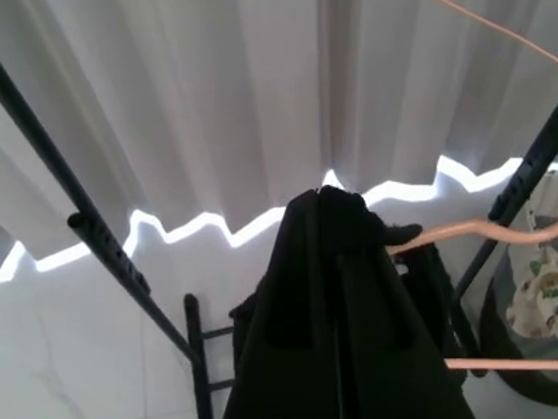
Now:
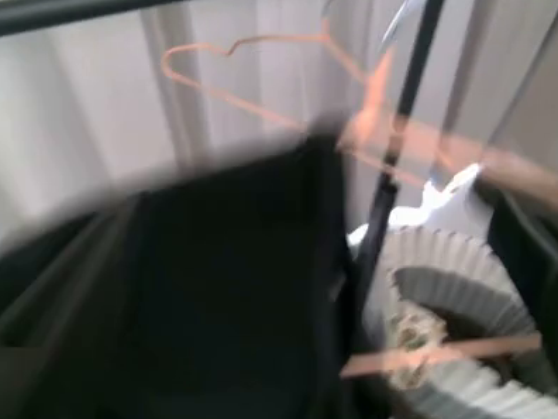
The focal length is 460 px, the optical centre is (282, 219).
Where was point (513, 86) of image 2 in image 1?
out of view
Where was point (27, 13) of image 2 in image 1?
out of view
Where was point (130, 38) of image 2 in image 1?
out of view
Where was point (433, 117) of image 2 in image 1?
out of view
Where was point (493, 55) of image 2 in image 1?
out of view
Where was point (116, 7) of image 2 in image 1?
out of view
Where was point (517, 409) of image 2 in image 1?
out of view
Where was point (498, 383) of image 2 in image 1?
out of view
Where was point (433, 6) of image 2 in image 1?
out of view
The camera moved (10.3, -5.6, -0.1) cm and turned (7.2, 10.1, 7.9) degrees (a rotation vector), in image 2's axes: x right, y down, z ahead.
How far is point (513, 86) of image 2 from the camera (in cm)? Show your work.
In image 1: out of view, so can't triangulate
Depth by eye ~ 147.1 cm
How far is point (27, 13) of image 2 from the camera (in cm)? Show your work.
In image 1: out of view, so can't triangulate
Depth by eye ~ 31.4 cm
